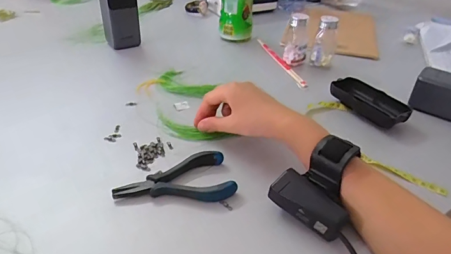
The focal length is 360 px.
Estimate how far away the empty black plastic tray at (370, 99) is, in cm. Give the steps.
Endpoints: (332, 81), (404, 122)
True span ≈ 11.5 cm
Apparent span = √((404 − 332)² + (122 − 81)²) = 83 px
Depth = focal length × true span / apparent span = 360 × 11.5 / 83 = 49.9 cm
